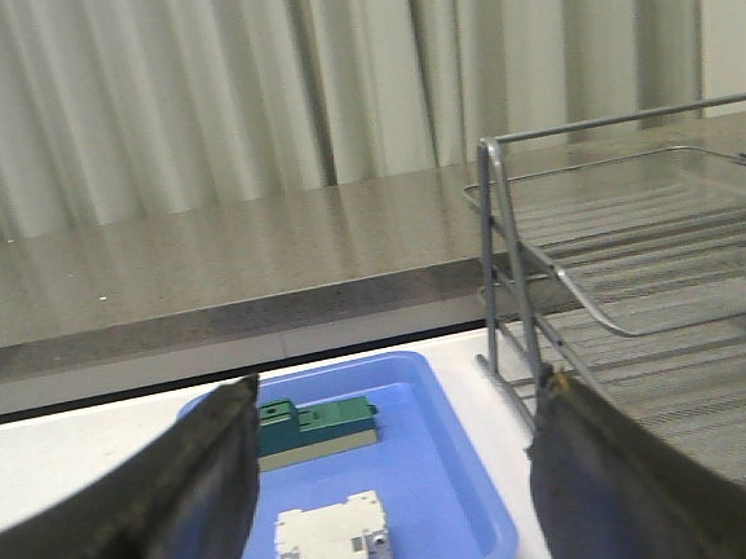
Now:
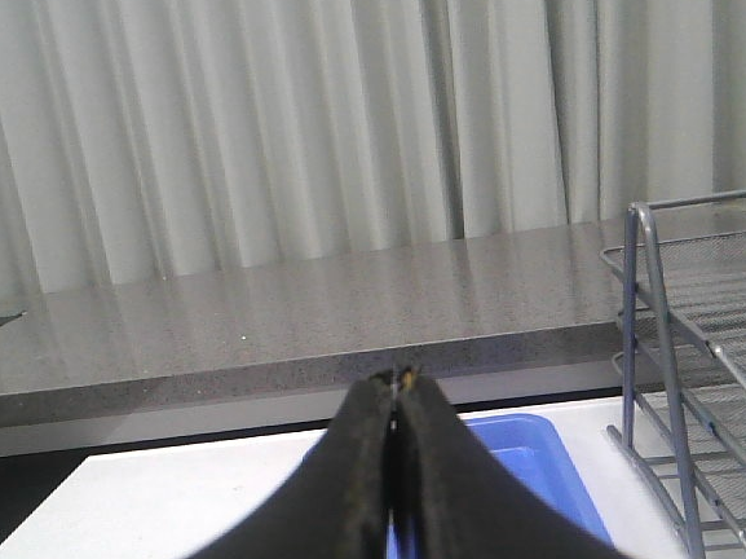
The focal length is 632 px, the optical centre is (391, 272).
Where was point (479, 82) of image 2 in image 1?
[342, 23]
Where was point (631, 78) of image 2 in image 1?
[490, 21]
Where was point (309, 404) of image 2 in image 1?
[182, 361]
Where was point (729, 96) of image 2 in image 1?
[579, 40]
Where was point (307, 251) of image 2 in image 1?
[170, 205]
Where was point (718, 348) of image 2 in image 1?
[562, 272]
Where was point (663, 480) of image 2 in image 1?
[525, 400]
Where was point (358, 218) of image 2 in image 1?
[225, 168]
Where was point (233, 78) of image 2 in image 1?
[71, 16]
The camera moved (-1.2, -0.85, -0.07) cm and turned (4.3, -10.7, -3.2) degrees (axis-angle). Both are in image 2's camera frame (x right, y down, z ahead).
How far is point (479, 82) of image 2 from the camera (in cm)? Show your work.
Match in image 1: (342, 23)
Lens distortion: small
With the camera's turn undone = (342, 23) rotated by (-4.3, 10.7, 3.2) degrees = (473, 76)
Shift in x = 473 - 479 = -6 px, too small to triangulate
Estimated depth ≈ 125.2 cm
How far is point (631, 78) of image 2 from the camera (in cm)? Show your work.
Match in image 1: (490, 21)
Lens distortion: small
With the camera's turn undone = (490, 21) rotated by (-4.3, 10.7, 3.2) degrees = (625, 73)
Shift in x = 625 - 631 = -6 px, too small to triangulate
Estimated depth ≈ 124.6 cm
